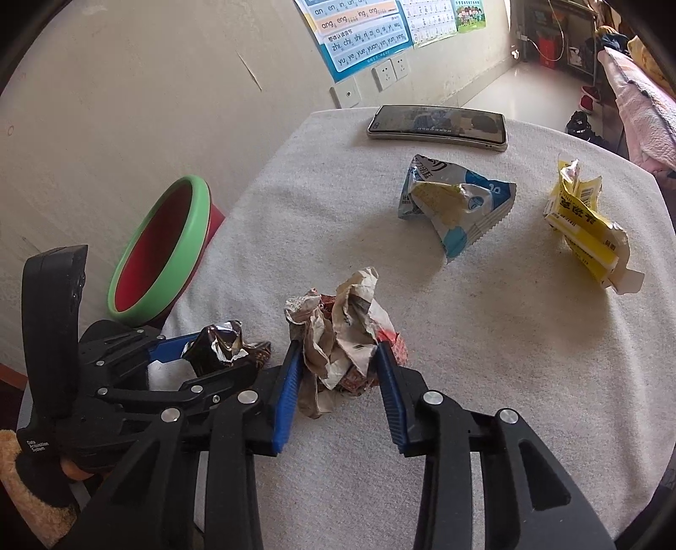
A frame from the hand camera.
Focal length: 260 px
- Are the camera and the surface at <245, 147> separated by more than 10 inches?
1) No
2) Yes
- 2) Yes
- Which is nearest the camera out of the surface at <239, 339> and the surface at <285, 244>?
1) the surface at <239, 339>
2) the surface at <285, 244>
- 1) the surface at <239, 339>
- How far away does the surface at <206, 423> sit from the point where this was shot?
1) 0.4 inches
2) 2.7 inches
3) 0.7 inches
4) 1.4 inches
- 2) 2.7 inches
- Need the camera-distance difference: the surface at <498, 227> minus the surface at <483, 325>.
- 0.9 inches
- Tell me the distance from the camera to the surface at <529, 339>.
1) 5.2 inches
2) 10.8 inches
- 1) 5.2 inches
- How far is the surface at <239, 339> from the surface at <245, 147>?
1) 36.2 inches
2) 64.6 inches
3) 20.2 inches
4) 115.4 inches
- 3) 20.2 inches
